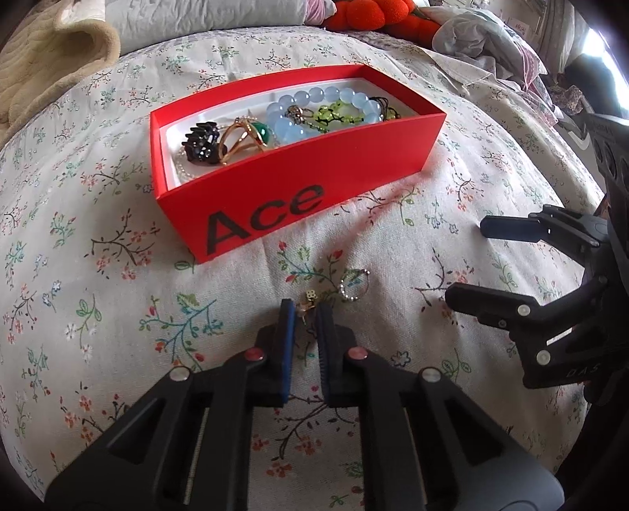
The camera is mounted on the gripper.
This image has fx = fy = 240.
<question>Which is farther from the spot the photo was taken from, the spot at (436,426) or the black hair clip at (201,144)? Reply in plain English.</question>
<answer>Between the spot at (436,426) and the black hair clip at (201,144), the more distant from the lens is the black hair clip at (201,144).</answer>
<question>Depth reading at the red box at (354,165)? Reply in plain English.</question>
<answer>The distance from the camera to the red box at (354,165) is 127 millimeters.</answer>
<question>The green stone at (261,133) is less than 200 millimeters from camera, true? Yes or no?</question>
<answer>yes</answer>
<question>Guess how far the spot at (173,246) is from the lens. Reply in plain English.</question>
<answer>Along the camera's viewing axis, the spot at (173,246) is 129 millimeters out.</answer>
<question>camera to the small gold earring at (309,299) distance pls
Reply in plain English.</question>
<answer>The small gold earring at (309,299) sits 122 millimeters from the camera.</answer>
